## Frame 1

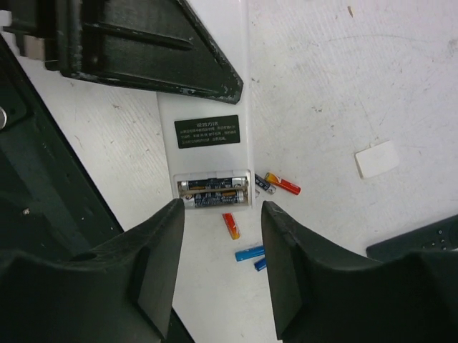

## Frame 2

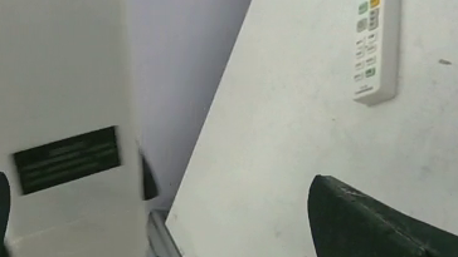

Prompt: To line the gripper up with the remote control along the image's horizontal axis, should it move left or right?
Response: Right.

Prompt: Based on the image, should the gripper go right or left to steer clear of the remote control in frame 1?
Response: Left.

